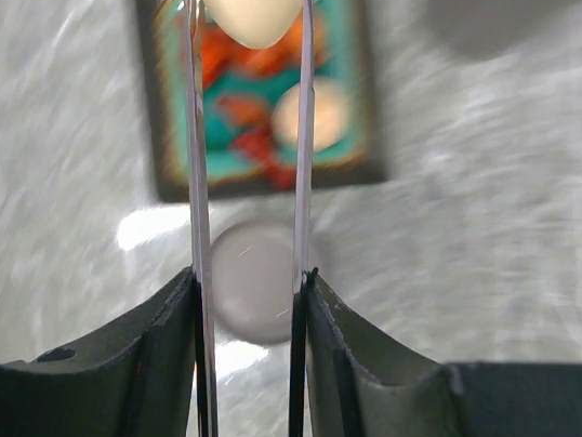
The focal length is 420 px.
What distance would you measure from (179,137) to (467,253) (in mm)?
284

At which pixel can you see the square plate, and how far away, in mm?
(149, 96), 358 mm

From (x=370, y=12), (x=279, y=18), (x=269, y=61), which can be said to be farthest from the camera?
(x=370, y=12)

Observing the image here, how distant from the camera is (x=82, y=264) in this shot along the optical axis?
1.250 ft

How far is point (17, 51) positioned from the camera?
1.225ft

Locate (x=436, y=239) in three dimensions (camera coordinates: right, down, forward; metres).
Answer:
(0.135, 0.020, 0.399)

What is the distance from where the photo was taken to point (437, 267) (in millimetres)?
400

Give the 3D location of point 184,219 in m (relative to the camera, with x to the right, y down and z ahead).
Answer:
(-0.098, 0.001, 0.385)

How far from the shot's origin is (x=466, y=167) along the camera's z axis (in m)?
0.40

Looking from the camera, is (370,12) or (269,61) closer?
(269,61)

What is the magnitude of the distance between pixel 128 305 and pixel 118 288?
0.02 m

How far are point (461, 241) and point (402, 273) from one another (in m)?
0.06

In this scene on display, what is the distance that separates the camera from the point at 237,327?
38.8 centimetres

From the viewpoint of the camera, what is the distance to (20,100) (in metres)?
0.37

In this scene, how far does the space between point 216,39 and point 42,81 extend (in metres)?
0.17

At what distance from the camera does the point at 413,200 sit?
15.62 inches

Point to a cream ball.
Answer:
(249, 3)

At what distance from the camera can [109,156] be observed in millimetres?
380

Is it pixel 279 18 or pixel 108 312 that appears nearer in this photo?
pixel 279 18
